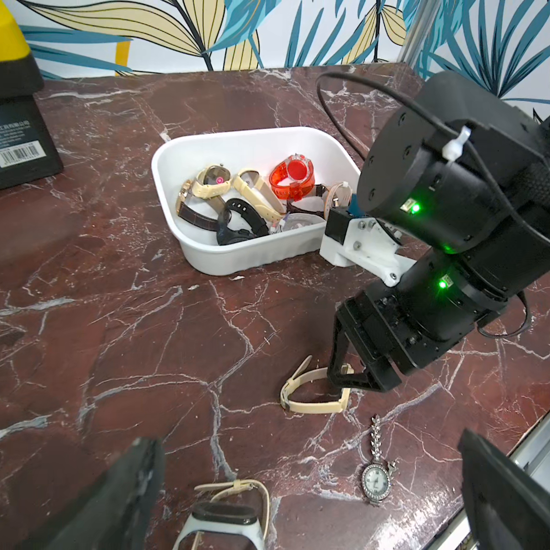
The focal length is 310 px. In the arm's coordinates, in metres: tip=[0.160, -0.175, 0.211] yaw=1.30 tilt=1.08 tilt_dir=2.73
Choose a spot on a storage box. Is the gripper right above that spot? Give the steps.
Storage box: pixel (243, 257)
Spot straight below the gripper: (249, 478)
Error right in the image ≈ -0.029 m
Error up in the image ≈ 0.184 m
Image right, in the arm's axes = (cos(yaw), sin(yaw)) = (cos(1.30), sin(1.30)) = (0.267, 0.964)
Image up, in the arm's axes = (-sin(yaw), cos(yaw)) = (-0.964, 0.267)
Move = error right × image right + error up × image up = -0.029 × (0.267, 0.964) + 0.184 × (-0.964, 0.267) = (-0.185, 0.021) m
Target = tip + move = (0.160, -0.175) + (-0.185, 0.021) = (-0.025, -0.154) m
Distance to move = √((-0.185)² + 0.021²) = 0.186 m
Lined up (within 0.02 m)? 0.186 ≥ 0.02, so no
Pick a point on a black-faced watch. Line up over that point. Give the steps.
Black-faced watch: pixel (222, 516)
Spot straight below the gripper: (249, 478)
Error right in the image ≈ -0.019 m
Error up in the image ≈ -0.023 m
Image right, in the arm's axes = (cos(yaw), sin(yaw)) = (cos(1.30), sin(1.30)) = (0.267, 0.964)
Image up, in the arm's axes = (-sin(yaw), cos(yaw)) = (-0.964, 0.267)
Move = error right × image right + error up × image up = -0.019 × (0.267, 0.964) + (-0.023) × (-0.964, 0.267) = (0.017, -0.024) m
Target = tip + move = (0.160, -0.175) + (0.017, -0.024) = (0.177, -0.199) m
Distance to move = √(0.017² + (-0.024)²) = 0.029 m
Lined up before the move (within 0.02 m)? 0.029 ≥ 0.02, so no
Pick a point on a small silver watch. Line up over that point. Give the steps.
Small silver watch: pixel (374, 480)
Spot straight below the gripper: (249, 478)
Error right in the image ≈ 0.111 m
Error up in the image ≈ 0.000 m
Image right, in the arm's axes = (cos(yaw), sin(yaw)) = (cos(1.30), sin(1.30)) = (0.267, 0.964)
Image up, in the arm's axes = (-sin(yaw), cos(yaw)) = (-0.964, 0.267)
Move = error right × image right + error up × image up = 0.111 × (0.267, 0.964) + 0.000 × (-0.964, 0.267) = (0.030, 0.107) m
Target = tip + move = (0.160, -0.175) + (0.030, 0.107) = (0.190, -0.068) m
Distance to move = √(0.030² + 0.107²) = 0.111 m
Lined up before the move (within 0.02 m)? 0.111 ≥ 0.02, so no
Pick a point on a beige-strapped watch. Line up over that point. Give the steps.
Beige-strapped watch: pixel (312, 397)
Spot straight below the gripper: (249, 478)
Error right in the image ≈ 0.057 m
Error up in the image ≈ 0.066 m
Image right, in the arm's axes = (cos(yaw), sin(yaw)) = (cos(1.30), sin(1.30)) = (0.267, 0.964)
Image up, in the arm's axes = (-sin(yaw), cos(yaw)) = (-0.964, 0.267)
Move = error right × image right + error up × image up = 0.057 × (0.267, 0.964) + 0.066 × (-0.964, 0.267) = (-0.048, 0.073) m
Target = tip + move = (0.160, -0.175) + (-0.048, 0.073) = (0.112, -0.102) m
Distance to move = √((-0.048)² + 0.073²) = 0.087 m
Lined up before the move (within 0.02 m)? 0.087 ≥ 0.02, so no
